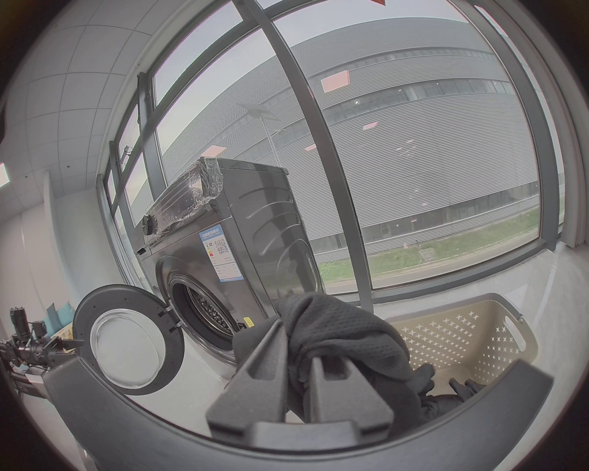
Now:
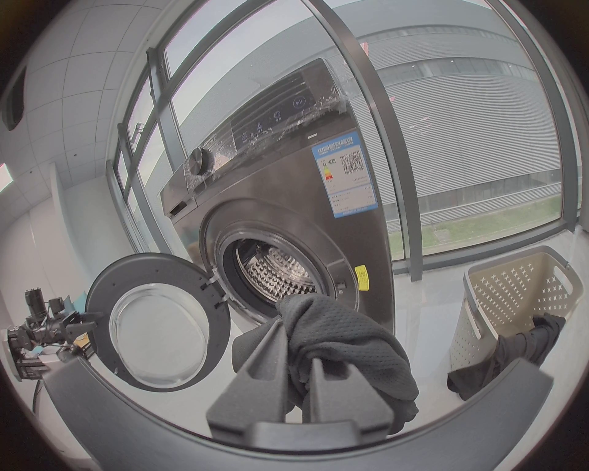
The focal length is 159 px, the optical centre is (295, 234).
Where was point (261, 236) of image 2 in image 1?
[190, 285]
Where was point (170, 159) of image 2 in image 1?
[151, 188]
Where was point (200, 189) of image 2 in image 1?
[151, 244]
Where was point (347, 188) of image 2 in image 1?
[222, 263]
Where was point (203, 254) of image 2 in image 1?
[161, 288]
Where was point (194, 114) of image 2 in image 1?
[174, 147]
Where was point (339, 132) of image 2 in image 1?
[210, 224]
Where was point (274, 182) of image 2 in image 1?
[186, 251]
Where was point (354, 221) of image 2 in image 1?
[232, 286]
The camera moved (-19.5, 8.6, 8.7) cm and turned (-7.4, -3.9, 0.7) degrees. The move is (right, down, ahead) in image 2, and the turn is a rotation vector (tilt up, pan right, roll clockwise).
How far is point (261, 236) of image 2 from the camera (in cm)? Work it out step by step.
In image 1: (190, 285)
Lens distortion: too large to triangulate
Estimated depth: about 32.5 cm
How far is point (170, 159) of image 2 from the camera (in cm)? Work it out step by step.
In image 1: (151, 188)
Lens distortion: too large to triangulate
Estimated depth: about 109.7 cm
